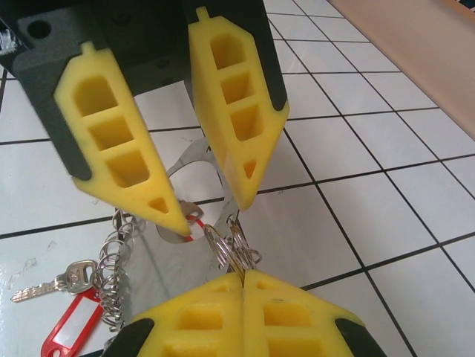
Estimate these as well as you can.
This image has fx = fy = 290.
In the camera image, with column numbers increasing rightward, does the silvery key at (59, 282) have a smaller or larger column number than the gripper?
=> Smaller
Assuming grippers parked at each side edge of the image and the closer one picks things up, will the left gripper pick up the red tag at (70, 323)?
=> Yes
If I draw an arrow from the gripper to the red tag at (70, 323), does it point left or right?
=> Left
